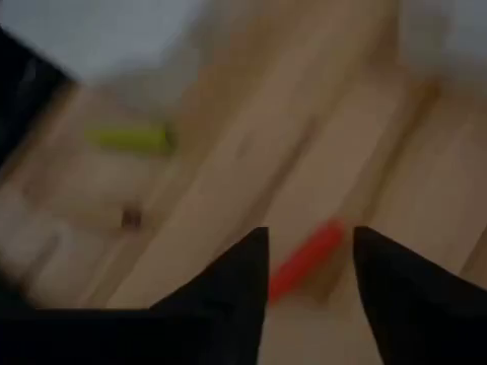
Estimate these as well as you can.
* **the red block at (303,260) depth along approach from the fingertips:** 11.5 centimeters.
